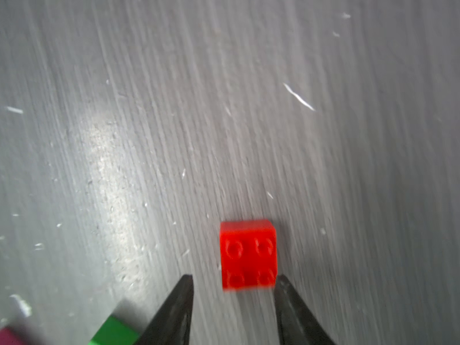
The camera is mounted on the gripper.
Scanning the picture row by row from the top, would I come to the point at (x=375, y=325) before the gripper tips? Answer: No.
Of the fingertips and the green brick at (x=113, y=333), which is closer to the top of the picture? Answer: The fingertips are nearer the top of the picture than the green brick at (x=113, y=333).
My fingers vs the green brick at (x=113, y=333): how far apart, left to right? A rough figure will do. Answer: Close to 8 cm to the left.
